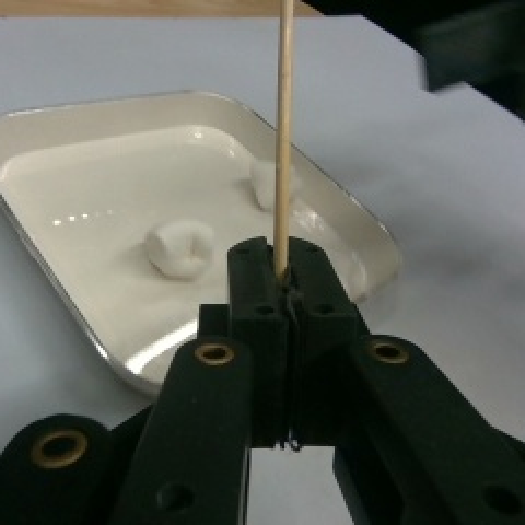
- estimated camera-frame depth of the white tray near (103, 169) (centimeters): 22.5
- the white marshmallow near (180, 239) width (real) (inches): 1.1
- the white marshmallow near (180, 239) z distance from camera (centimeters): 19.3
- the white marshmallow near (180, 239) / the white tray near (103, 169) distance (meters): 0.062
